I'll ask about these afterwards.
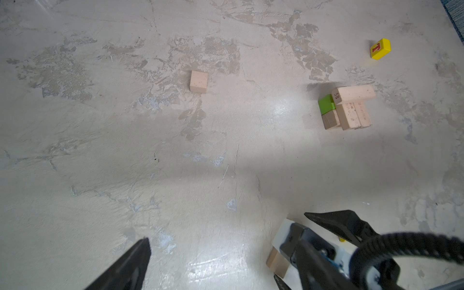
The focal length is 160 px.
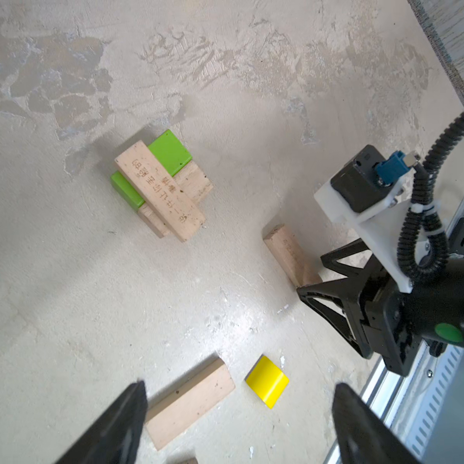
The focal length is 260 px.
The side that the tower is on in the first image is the right.
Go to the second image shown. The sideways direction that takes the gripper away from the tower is right.
